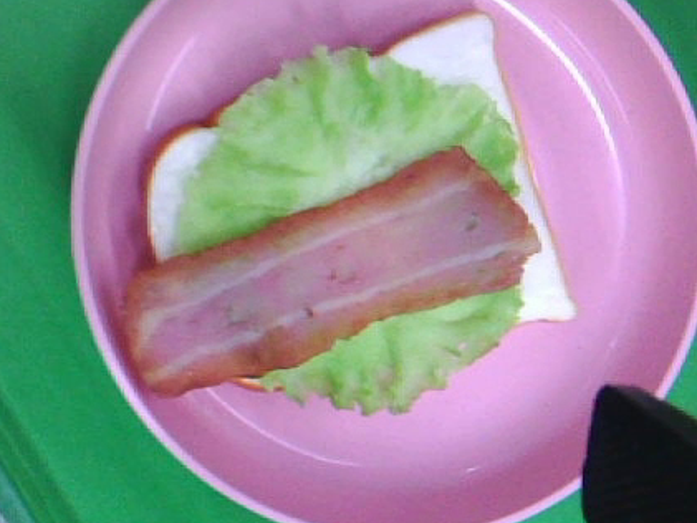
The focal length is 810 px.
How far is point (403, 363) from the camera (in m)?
0.273
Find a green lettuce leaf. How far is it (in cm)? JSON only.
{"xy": [346, 116], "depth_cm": 26.5}
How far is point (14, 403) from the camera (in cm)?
29.1
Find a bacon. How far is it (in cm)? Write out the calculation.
Position in the image: (247, 307)
Edges: (127, 347), (516, 204)
Apparent size = sqrt((516 - 127)**2 + (347 - 204)**2) = 414 px
True size ~ 13.4 cm
Distance from the camera = focal length * true size / apparent size = 810 * 13.4 / 414 = 26.2 cm
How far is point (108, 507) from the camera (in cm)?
29.6
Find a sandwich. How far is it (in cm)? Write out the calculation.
Position in the image: (394, 149)
Edges: (125, 297), (534, 179)
Apparent size = sqrt((534 - 125)**2 + (297 - 179)**2) = 426 px
True size ~ 14.1 cm
Distance from the camera = focal length * true size / apparent size = 810 * 14.1 / 426 = 26.8 cm
